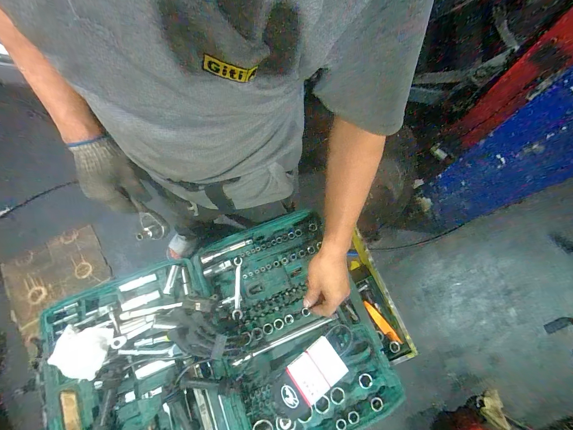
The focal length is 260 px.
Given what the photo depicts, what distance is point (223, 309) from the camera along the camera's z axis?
57.6 cm

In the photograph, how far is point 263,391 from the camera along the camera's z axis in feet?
1.755

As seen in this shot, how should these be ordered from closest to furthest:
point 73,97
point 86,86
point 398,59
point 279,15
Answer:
point 279,15 < point 398,59 < point 86,86 < point 73,97

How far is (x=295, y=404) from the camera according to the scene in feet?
1.600

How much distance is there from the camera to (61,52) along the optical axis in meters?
0.244

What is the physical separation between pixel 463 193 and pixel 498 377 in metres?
0.903

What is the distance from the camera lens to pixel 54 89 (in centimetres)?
37.1

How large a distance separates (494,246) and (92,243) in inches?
87.47

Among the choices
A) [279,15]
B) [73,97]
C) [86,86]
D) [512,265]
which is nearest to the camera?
[279,15]

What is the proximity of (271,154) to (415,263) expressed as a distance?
4.758 feet

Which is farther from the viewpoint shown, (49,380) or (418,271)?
(418,271)

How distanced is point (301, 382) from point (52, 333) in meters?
0.525

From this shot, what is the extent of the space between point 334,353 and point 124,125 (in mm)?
539

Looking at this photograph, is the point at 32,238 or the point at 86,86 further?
the point at 32,238

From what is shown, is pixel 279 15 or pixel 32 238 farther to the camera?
pixel 32 238

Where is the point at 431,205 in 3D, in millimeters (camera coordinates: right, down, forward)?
(751, -51, 1327)

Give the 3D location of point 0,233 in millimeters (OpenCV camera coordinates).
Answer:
(-1595, 106, 1428)

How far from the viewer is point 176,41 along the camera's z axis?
203mm

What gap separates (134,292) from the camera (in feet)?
1.904

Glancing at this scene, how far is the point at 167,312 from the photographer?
1.770ft

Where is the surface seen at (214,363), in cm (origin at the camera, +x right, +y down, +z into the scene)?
(-15.0, 30.8, 53.2)

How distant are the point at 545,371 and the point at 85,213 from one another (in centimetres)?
251.9

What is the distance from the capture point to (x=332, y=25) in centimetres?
21.4
